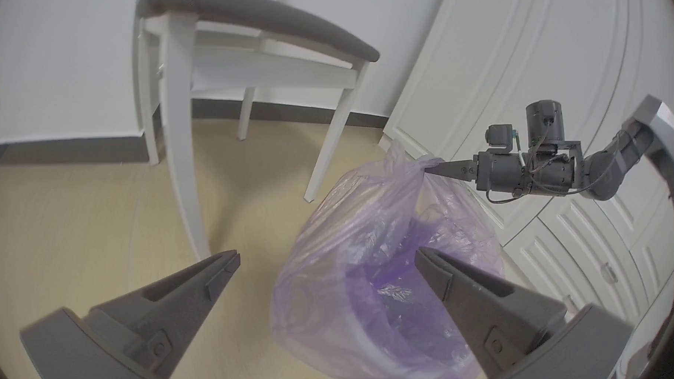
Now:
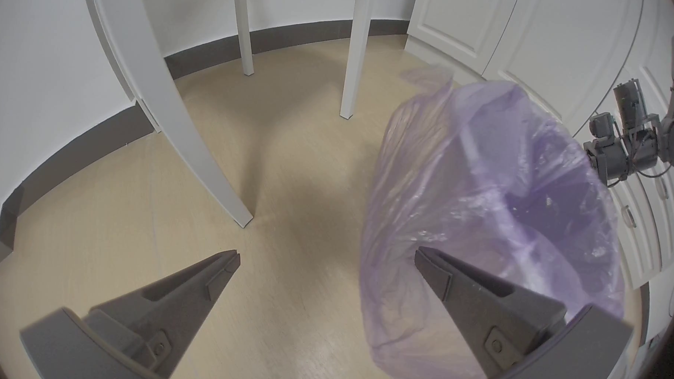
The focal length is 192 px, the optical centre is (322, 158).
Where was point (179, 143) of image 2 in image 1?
[186, 206]
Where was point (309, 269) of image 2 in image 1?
[247, 312]
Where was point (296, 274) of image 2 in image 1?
[236, 313]
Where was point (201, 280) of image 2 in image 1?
on the gripper
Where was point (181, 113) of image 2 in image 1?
[194, 190]
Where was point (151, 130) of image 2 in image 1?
[147, 160]
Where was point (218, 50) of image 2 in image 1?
[222, 108]
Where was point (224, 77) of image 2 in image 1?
[220, 134]
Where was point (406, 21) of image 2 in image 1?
[385, 119]
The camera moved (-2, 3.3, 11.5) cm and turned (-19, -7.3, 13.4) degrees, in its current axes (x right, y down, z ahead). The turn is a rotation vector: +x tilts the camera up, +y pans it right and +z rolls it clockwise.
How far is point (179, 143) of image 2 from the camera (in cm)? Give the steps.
Same point in image 1: (186, 206)
Lens distortion: too large to triangulate
Depth by eye ≈ 13.4 cm
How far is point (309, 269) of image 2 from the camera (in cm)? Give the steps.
Same point in image 1: (247, 312)
Lens distortion: too large to triangulate
Depth by eye ≈ 25.8 cm
